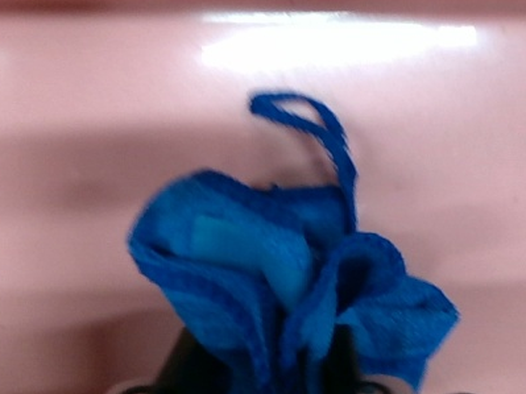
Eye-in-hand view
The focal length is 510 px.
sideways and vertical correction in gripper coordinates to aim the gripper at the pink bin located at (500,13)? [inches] Right: 3.1 inches and up: 4.3 inches
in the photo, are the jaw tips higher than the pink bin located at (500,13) No
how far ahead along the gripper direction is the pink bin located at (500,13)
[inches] Approx. 0.7 inches
